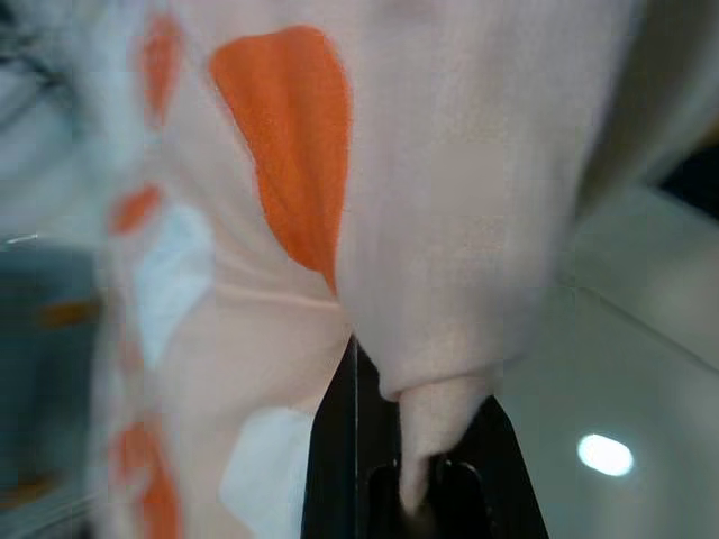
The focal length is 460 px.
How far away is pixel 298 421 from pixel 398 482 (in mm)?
45

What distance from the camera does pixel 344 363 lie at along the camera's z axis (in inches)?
2.96

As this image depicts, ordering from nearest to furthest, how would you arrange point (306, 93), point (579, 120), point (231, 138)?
1. point (579, 120)
2. point (306, 93)
3. point (231, 138)

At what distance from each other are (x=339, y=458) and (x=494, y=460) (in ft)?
0.072

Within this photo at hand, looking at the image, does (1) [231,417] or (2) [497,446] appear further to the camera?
(1) [231,417]

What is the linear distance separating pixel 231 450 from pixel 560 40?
4.41 inches

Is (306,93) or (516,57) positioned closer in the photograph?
(516,57)

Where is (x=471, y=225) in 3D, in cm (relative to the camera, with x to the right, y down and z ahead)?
(1.5, -0.6, 6.2)

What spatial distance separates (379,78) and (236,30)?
56mm

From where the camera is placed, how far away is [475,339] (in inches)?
2.46

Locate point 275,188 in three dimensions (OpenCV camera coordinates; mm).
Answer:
(-19, -18, 103)

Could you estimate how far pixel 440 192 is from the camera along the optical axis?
0.063 m

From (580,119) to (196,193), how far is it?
115 millimetres

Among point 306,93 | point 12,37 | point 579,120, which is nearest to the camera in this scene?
point 579,120

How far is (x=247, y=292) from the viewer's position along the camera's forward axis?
13.0 cm

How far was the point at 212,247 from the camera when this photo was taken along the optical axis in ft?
0.454

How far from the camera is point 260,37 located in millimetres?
99

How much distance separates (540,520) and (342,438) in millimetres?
29

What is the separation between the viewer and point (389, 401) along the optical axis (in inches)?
2.72

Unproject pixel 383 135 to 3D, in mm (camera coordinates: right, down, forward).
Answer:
(4, -20, 69)

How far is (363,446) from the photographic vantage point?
0.065 m

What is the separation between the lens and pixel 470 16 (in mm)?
62
